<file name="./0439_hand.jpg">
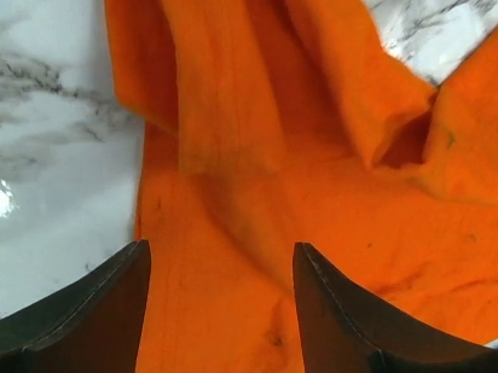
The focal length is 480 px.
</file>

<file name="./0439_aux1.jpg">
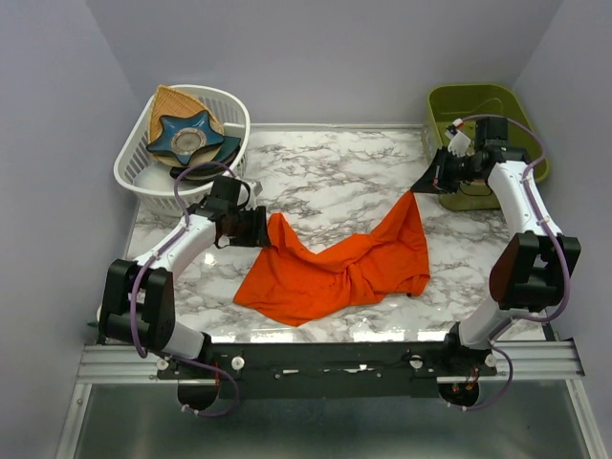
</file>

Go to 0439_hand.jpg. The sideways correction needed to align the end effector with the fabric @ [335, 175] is 5.2 cm to the right.
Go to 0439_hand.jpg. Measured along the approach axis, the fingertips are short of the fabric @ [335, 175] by 7.1 cm.
